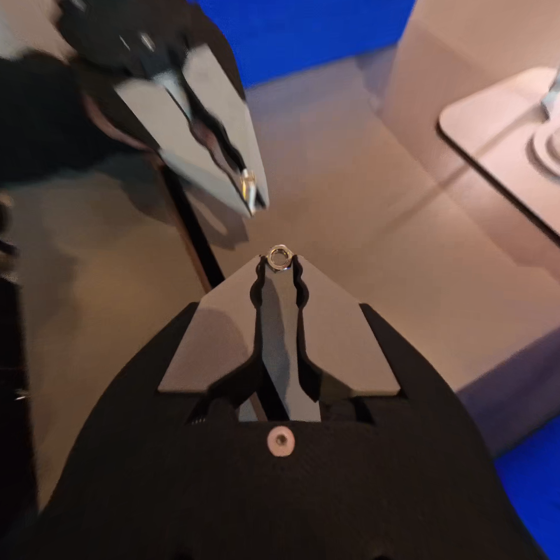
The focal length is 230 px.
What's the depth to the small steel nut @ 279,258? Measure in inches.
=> 6.1 inches
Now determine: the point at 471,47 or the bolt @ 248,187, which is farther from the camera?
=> The point at 471,47
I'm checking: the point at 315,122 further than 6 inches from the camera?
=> Yes
